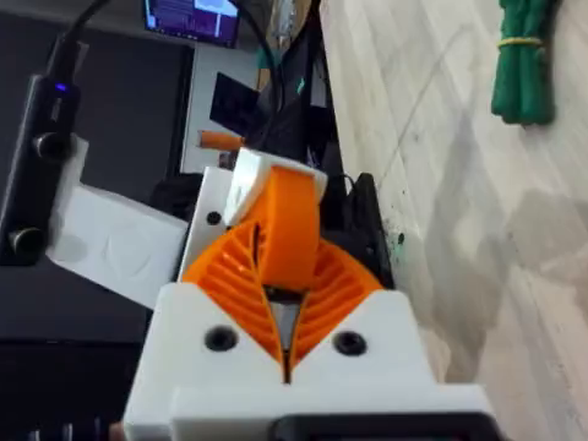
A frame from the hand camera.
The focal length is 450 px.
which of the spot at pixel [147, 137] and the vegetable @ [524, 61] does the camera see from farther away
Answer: spot at pixel [147, 137]
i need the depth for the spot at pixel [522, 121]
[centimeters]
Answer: 26.4
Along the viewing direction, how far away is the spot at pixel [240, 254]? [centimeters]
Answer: 14.5
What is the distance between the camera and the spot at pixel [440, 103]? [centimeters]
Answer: 36.9
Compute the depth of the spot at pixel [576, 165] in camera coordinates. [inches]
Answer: 9.4
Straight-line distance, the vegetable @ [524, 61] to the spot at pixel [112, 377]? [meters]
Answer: 1.575
